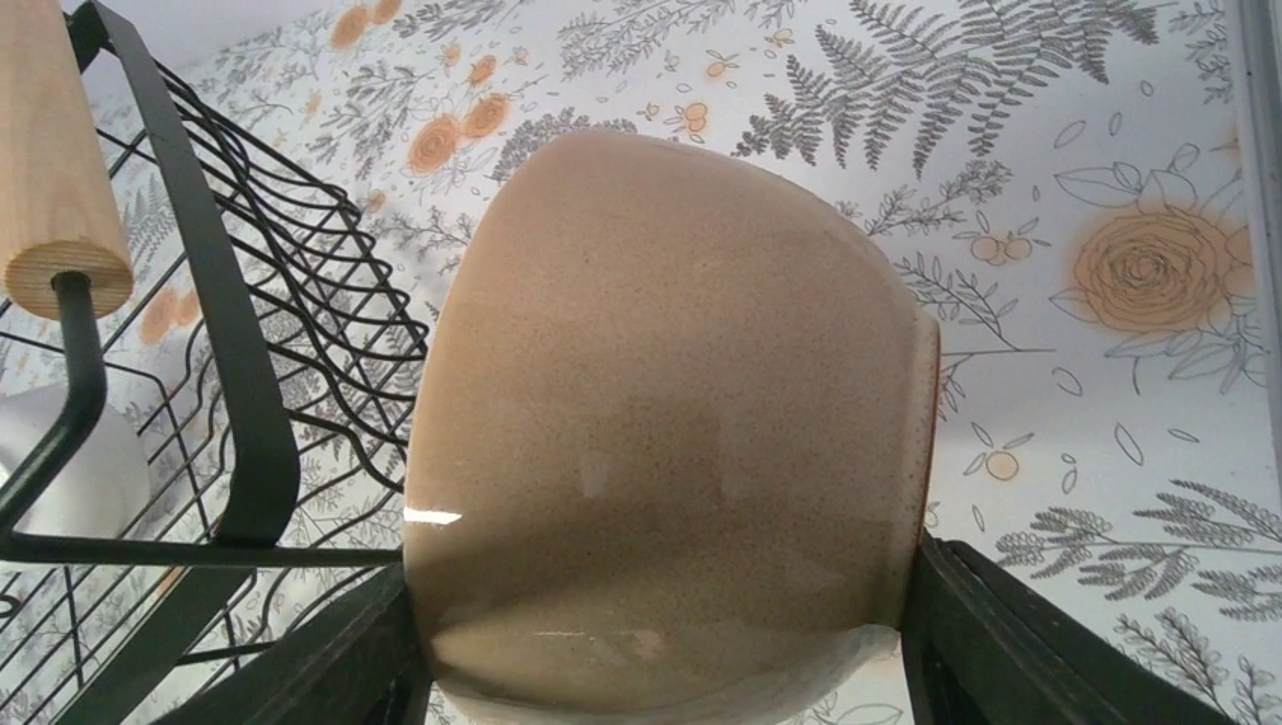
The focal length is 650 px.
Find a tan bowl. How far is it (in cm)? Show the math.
Location: (675, 416)
Edge pixels: (416, 412), (926, 469)
Span in the image = √((926 − 416)² + (469 − 412)²) = 513 px
True span ≈ 6.7 cm
Distance from the camera = focal length × true span ÷ span in the image = 650 × 6.7 ÷ 513 = 8.5 cm
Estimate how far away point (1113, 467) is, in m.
0.194
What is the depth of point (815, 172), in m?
0.271
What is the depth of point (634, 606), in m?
0.082
